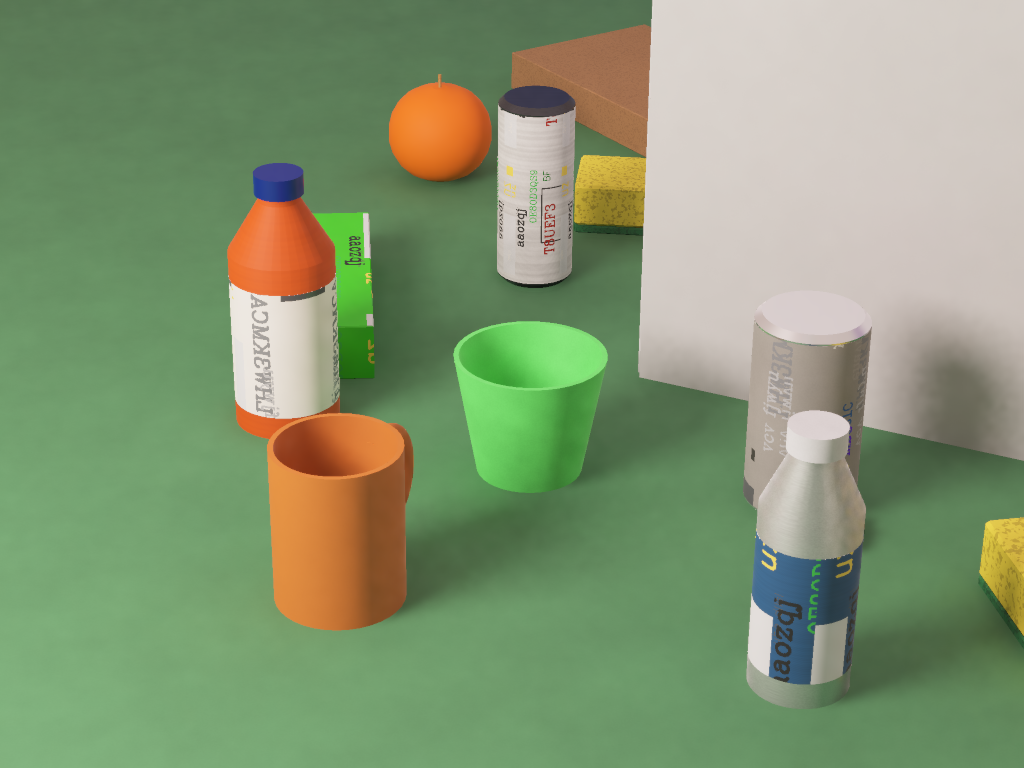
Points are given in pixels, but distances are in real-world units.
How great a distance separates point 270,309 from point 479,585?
22.6 cm

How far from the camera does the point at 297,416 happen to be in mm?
1366

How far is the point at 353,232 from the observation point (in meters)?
1.561

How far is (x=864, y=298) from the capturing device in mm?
1358

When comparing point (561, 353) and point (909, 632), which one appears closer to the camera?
point (909, 632)

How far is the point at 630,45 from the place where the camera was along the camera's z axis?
1.940m

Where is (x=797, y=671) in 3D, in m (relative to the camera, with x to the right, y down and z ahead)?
(0.143, 0.144, 1.118)

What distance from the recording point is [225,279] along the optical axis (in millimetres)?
1581

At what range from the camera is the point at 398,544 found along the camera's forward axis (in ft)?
3.897

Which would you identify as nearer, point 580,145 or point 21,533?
point 21,533

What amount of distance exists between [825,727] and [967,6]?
420mm

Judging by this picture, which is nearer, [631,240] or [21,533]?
[21,533]

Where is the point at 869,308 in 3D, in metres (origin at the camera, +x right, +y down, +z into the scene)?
(0.218, -0.046, 1.360)

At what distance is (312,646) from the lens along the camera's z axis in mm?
1174

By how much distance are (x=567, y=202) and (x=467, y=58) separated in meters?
0.490

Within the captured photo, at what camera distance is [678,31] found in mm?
1337

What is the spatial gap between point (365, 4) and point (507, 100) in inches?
25.81
